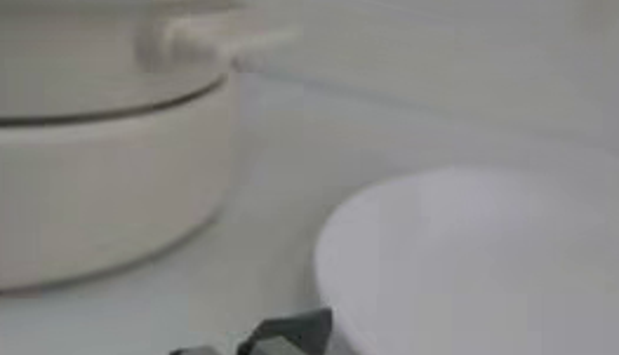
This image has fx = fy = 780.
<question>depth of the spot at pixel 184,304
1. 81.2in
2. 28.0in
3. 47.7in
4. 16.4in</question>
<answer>4. 16.4in</answer>
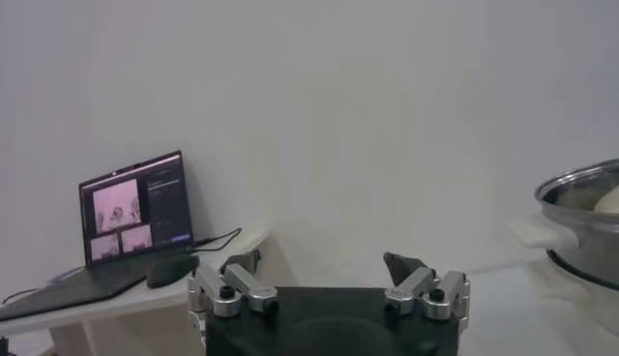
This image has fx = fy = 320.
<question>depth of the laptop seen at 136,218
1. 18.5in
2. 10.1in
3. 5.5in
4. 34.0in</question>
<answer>4. 34.0in</answer>
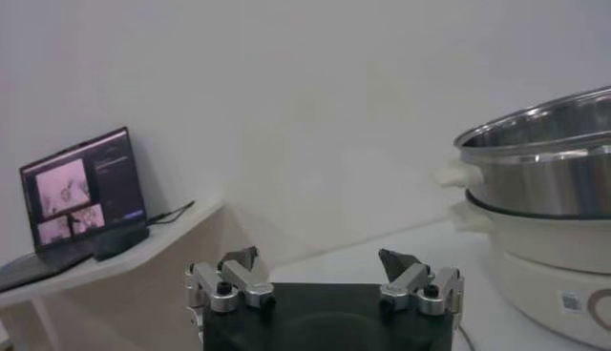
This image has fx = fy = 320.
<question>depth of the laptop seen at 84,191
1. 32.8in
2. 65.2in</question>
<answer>1. 32.8in</answer>
